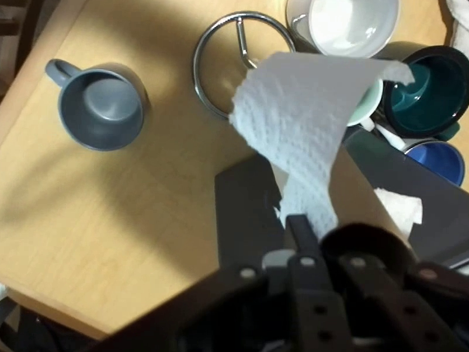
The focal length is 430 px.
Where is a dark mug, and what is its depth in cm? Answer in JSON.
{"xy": [423, 106], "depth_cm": 54.4}
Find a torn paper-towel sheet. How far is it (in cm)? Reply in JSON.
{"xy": [270, 117], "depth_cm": 18.4}
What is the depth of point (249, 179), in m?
0.514
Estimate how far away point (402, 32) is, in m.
0.542
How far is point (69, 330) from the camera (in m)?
1.023
